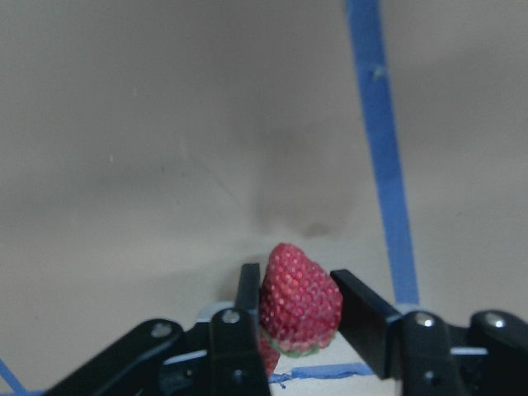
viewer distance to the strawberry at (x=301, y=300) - 128 millimetres
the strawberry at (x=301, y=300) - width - 28 millimetres
